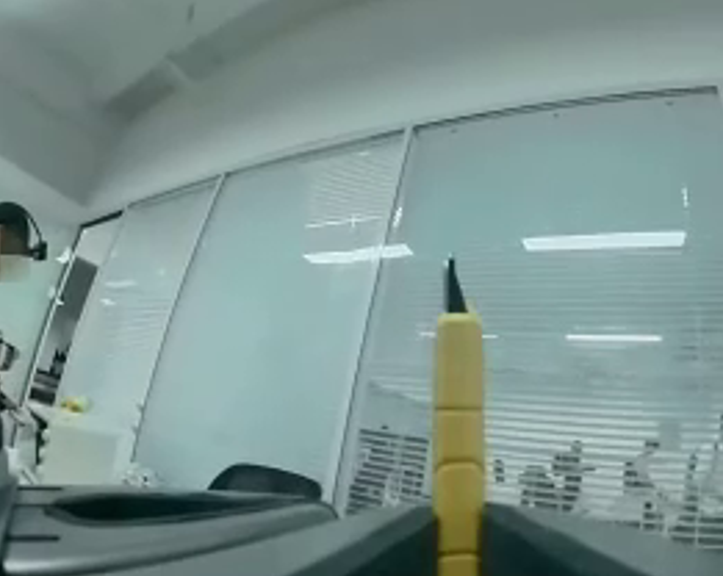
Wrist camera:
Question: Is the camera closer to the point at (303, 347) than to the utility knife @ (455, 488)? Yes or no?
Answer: No.

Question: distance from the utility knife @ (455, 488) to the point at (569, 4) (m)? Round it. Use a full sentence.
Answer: The direct distance between the utility knife @ (455, 488) and the point at (569, 4) works out to 1.9 meters.

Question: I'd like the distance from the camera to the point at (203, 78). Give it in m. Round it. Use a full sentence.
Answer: Measured from the camera, the point at (203, 78) is 2.9 meters away.

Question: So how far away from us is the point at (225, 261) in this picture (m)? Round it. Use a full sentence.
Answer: The point at (225, 261) has a depth from the camera of 1.8 meters.

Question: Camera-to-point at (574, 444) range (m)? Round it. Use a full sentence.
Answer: Looking through the camera, the point at (574, 444) is about 0.8 meters away.

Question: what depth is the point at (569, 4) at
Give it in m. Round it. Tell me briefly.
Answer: The point at (569, 4) sits 1.4 meters from the camera.

